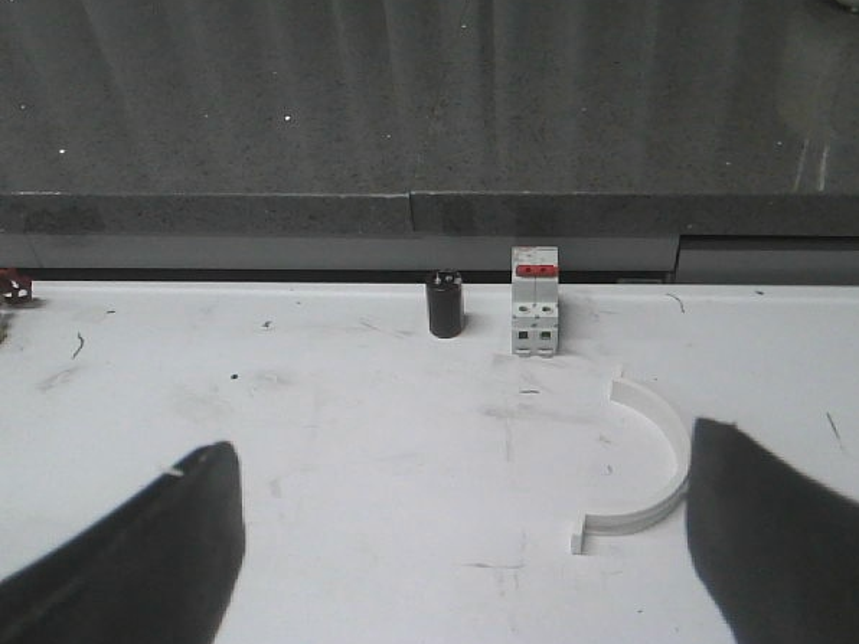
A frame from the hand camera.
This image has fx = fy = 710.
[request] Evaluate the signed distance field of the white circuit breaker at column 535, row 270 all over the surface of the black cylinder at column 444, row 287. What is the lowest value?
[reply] 41 mm
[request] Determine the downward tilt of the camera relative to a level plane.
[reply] 40°
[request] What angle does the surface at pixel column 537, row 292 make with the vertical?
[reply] 3°
